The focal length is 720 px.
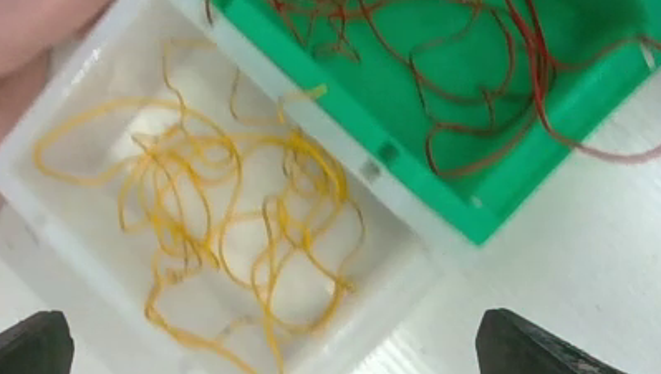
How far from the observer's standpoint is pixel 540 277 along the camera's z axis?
0.346 meters

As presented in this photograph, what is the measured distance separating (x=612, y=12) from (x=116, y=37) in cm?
20.4

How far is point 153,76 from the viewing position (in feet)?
1.115

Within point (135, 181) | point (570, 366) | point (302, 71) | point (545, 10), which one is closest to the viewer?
point (570, 366)

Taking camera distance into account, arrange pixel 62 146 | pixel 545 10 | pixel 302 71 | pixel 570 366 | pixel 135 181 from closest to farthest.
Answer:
pixel 570 366
pixel 302 71
pixel 62 146
pixel 545 10
pixel 135 181

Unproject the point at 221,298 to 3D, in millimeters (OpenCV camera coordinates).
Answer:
(-55, 56, 355)

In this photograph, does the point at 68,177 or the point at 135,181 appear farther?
the point at 135,181

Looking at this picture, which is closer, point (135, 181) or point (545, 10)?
point (545, 10)

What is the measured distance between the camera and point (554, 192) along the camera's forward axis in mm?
345

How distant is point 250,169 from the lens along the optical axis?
14.11 inches

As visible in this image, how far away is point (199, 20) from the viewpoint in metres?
0.285

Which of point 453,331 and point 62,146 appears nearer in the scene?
point 62,146

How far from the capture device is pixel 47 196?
30.2 cm

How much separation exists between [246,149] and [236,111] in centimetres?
2.0

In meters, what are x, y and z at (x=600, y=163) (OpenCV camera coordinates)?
(0.125, -0.011, 0.342)

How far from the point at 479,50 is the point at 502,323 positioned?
0.232 m

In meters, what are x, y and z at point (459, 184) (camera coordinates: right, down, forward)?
(0.055, -0.001, 0.311)

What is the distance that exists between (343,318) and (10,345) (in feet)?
0.710

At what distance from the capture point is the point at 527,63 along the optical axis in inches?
13.34

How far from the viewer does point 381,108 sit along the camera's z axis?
1.140 ft

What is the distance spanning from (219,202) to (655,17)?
209 mm

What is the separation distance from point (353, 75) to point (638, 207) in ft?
0.479

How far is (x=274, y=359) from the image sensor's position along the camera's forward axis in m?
0.333
